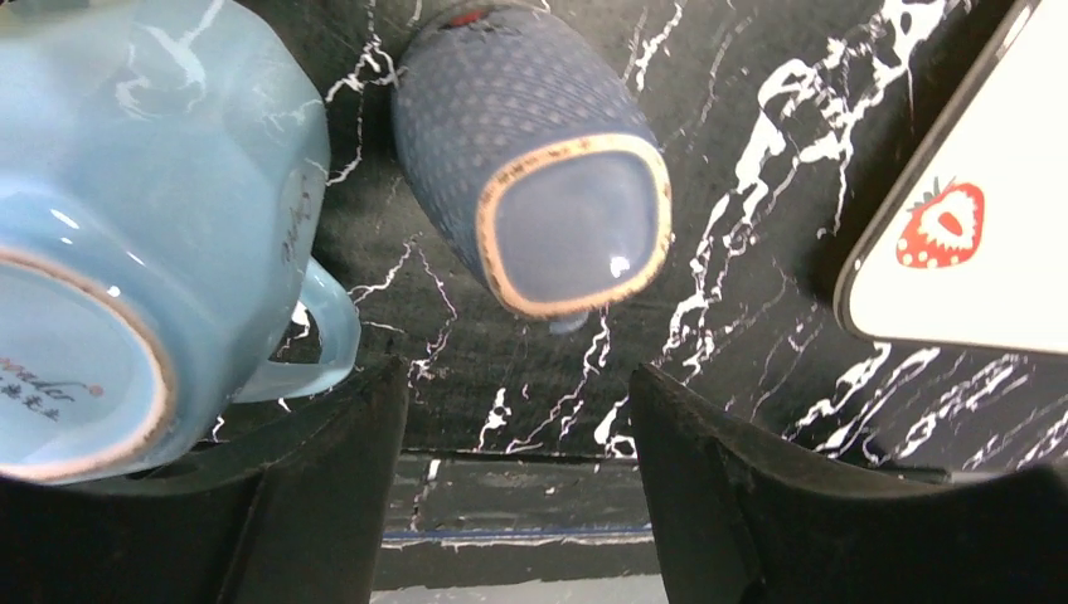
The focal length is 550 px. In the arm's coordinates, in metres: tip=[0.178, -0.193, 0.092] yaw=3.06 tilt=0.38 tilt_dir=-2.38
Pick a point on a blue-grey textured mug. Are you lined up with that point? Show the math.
Blue-grey textured mug: pixel (535, 170)
Spot straight below the gripper: (467, 244)
Error right in the picture ≈ 0.001 m
Error up in the picture ≈ 0.061 m
Picture right, in the arm's axes = (cos(yaw), sin(yaw)) = (cos(3.06), sin(3.06)) = (-0.997, 0.082)
Picture up, in the arm's axes = (-sin(yaw), cos(yaw)) = (-0.082, -0.997)
Move = error right * picture right + error up * picture up = 0.001 * (-0.997, 0.082) + 0.061 * (-0.082, -0.997) = (-0.006, -0.061) m
New position = tip + move = (0.178, -0.193) + (-0.006, -0.061) = (0.172, -0.254) m
Length of the move = sqrt((-0.006)^2 + (-0.061)^2) = 0.061 m
Lined up (within 0.02 m)? 0.061 >= 0.02, so no
